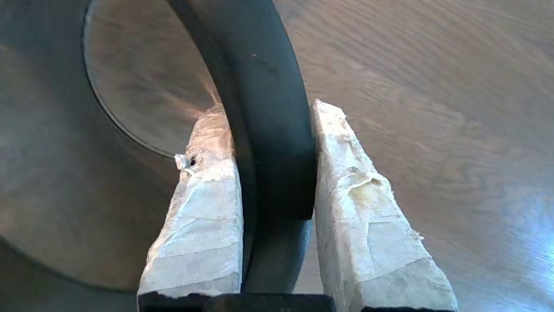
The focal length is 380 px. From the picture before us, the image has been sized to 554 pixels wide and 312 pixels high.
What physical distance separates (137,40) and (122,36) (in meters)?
0.02

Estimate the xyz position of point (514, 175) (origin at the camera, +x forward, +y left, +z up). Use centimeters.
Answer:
(67.0, -39.4, -3.2)

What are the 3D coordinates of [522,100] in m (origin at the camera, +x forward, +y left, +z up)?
(0.644, -0.396, 0.090)

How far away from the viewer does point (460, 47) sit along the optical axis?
59.7 cm

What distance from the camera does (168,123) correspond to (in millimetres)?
512

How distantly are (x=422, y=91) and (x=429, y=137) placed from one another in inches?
2.89

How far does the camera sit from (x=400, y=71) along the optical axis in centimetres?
58.0

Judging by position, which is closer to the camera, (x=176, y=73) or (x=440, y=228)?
(x=176, y=73)

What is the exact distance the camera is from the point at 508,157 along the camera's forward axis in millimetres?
660

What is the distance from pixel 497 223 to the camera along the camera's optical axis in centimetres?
68.3

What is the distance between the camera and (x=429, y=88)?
1.957 ft

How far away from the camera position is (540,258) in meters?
0.73

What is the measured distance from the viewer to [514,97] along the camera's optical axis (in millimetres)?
640

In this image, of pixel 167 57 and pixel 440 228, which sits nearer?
pixel 167 57

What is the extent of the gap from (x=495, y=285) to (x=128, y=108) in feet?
2.25

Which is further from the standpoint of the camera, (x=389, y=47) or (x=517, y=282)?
(x=517, y=282)

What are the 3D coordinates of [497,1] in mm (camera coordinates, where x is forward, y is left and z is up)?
(596, -335, 237)

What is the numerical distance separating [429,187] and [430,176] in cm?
1.7

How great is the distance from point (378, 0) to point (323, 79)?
139 mm

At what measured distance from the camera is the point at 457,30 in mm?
590

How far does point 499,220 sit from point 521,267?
0.11m
